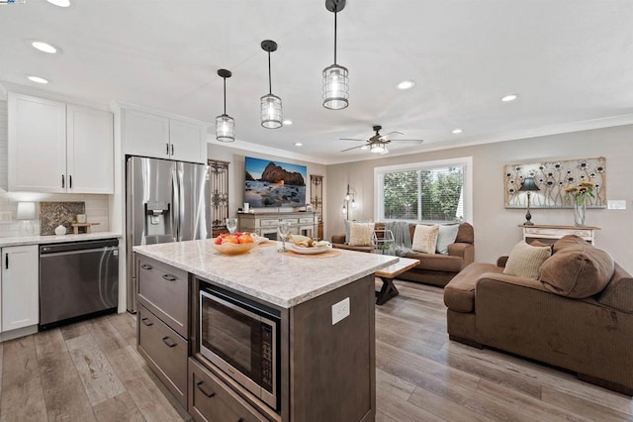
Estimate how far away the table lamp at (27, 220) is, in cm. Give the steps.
Opposite edges: (26, 201), (26, 234)
Physical size ≈ 38.4 cm
Size in pixels = 234 − 201 = 33 px
Focal length ≈ 270 px
Depth = focal length × physical size / size in pixels = 270 × 38.4 / 33 = 314.2 cm
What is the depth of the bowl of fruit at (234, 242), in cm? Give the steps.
Opposite edges: (213, 245), (254, 242)
Physical size ≈ 27.8 cm
Size in pixels = √((254 − 213)² + (245 − 242)²) = 41 px
Depth = focal length × physical size / size in pixels = 270 × 27.8 / 41 = 183.1 cm
